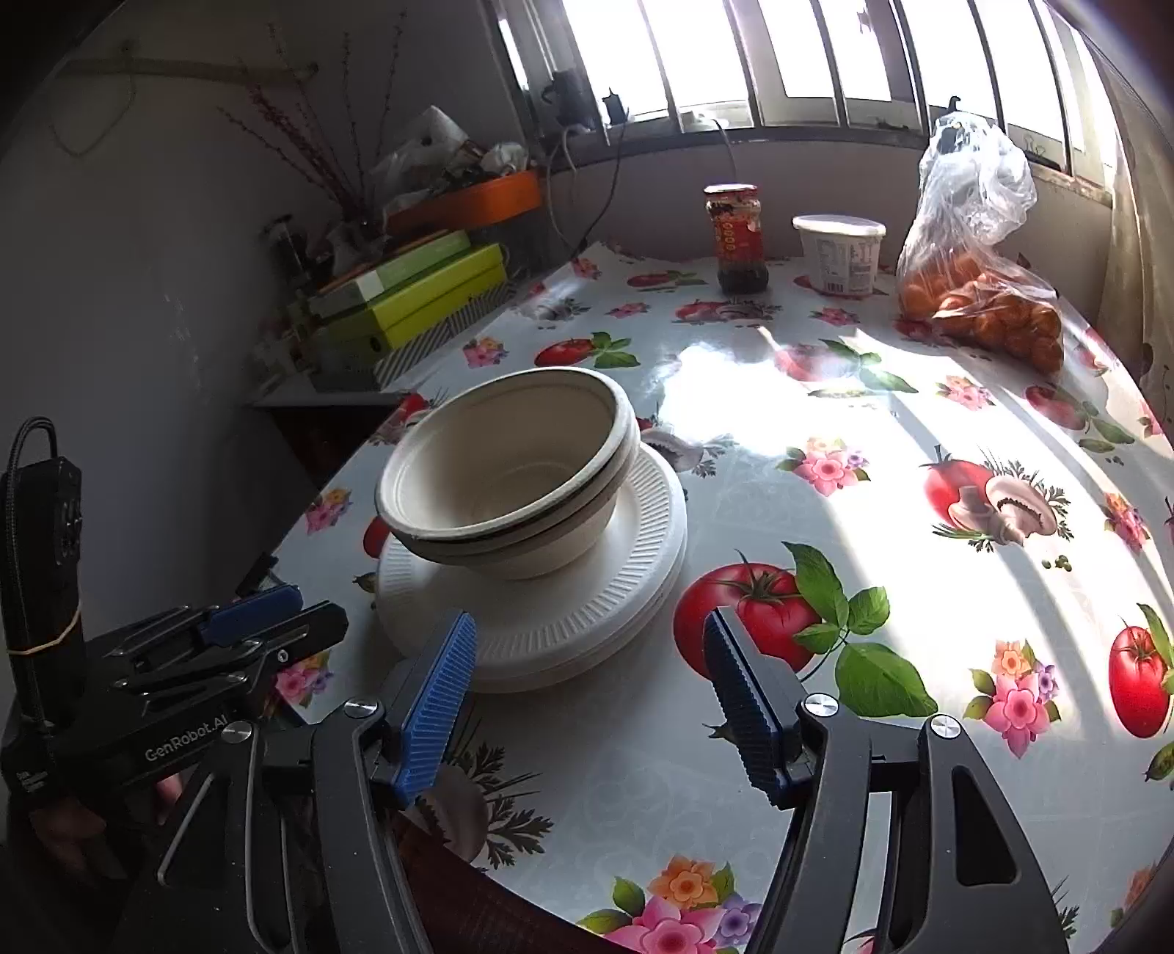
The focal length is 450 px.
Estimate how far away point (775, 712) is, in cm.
7.4
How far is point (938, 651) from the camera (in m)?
0.147
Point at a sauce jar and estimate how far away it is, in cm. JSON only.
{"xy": [735, 210], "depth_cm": 42.1}
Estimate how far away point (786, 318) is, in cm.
41.2
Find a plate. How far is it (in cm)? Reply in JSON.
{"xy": [544, 630], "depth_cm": 19.0}
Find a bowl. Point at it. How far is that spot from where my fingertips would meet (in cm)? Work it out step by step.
Where the fingertips would meet: at (590, 622), depth ≈ 12.9 cm
Bowl: at (503, 452), depth ≈ 26.4 cm
Forward = object depth - fingertip depth = 26.4 - 12.9 = 13.5 cm
Right of the fingertips ≈ -5.0 cm
Down from the fingertips ≈ -6.4 cm
Distance = √(forward² + right² + down²) = √(13.5² + (-5.0)² + (-6.4)²) = 15.8 cm
